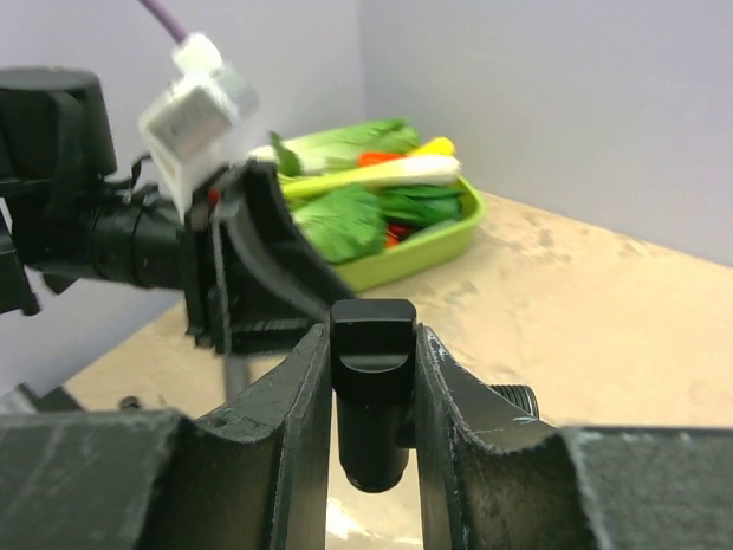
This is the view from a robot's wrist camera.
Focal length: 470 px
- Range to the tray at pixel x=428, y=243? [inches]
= 26
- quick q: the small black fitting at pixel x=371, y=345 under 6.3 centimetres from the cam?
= No.
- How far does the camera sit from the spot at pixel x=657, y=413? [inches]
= 20
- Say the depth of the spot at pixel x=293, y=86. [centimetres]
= 80
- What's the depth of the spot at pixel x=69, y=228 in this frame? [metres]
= 0.27
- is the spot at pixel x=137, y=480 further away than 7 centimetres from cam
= No.
